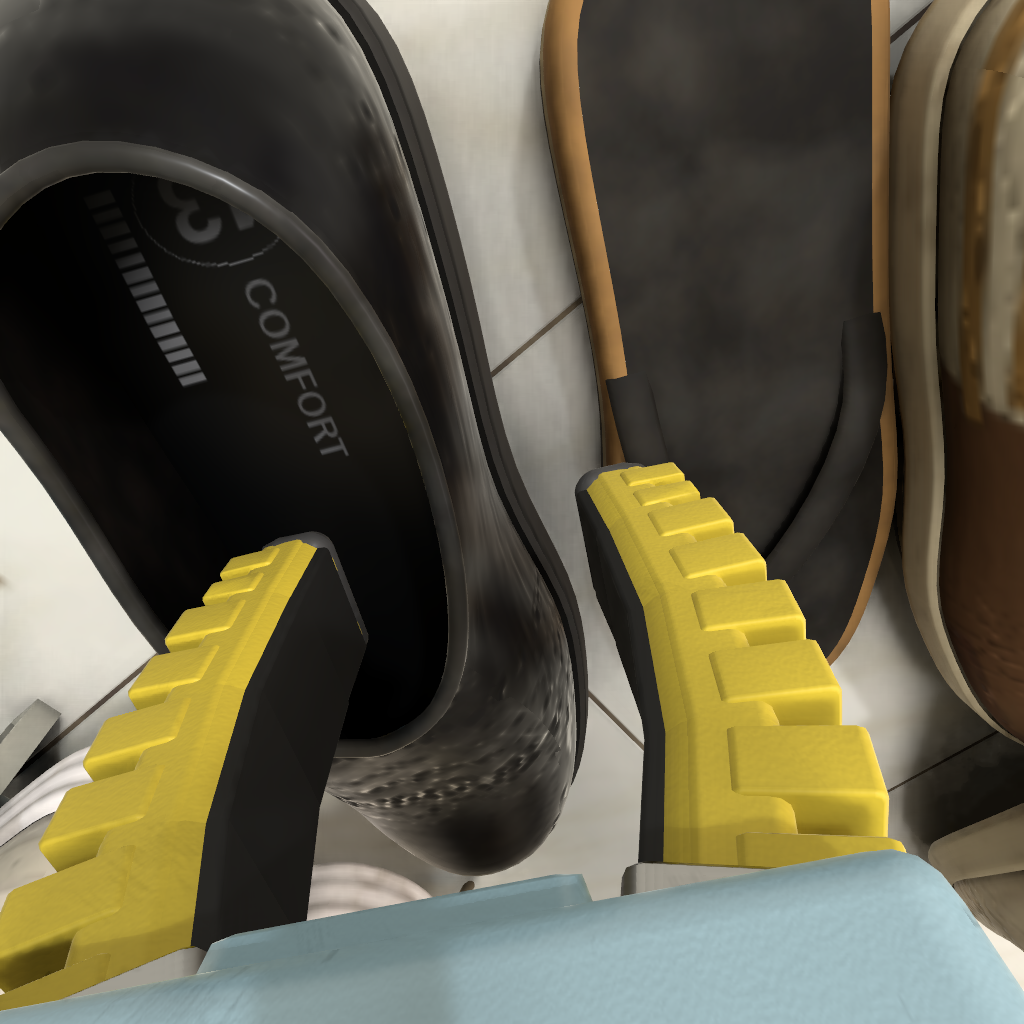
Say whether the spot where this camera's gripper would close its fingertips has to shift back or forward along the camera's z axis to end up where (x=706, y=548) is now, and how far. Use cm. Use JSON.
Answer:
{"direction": "back", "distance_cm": 3.9}

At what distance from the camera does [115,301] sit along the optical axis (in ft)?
0.558

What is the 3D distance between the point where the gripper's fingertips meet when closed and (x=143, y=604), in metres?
0.073

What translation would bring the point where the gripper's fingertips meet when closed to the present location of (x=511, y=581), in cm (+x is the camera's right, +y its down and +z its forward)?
(0.9, 0.7, 5.2)

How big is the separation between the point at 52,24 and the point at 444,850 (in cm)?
23.4

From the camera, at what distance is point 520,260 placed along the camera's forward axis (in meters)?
0.236

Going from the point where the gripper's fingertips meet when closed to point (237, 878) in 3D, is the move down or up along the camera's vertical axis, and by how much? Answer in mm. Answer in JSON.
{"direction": "down", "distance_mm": 28}

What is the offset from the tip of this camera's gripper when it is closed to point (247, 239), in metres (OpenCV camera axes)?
(-0.054, -0.078, 0.026)

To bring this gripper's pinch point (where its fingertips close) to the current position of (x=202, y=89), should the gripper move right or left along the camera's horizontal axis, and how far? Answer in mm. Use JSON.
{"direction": "left", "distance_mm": 39}

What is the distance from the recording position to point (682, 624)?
0.087 metres

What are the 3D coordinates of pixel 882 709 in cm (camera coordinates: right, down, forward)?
(18.1, 9.6, 33.7)

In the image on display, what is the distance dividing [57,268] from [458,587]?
0.401 ft

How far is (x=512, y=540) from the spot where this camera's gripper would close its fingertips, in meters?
0.065

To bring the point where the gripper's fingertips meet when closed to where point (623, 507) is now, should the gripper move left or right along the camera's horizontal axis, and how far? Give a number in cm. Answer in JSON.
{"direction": "right", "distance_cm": 2.8}

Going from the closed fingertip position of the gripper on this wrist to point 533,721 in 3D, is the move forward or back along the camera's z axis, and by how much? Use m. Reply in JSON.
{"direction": "forward", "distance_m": 0.063}

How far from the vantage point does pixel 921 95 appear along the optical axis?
177 millimetres

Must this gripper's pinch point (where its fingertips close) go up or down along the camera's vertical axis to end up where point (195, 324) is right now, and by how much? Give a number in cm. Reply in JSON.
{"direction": "up", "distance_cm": 6.0}

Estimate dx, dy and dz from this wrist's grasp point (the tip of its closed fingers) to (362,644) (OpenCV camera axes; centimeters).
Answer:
(-2.2, 1.5, 0.4)

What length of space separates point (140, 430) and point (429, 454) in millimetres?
95

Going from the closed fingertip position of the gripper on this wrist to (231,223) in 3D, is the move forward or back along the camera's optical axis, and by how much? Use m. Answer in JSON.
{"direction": "forward", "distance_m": 0.024}
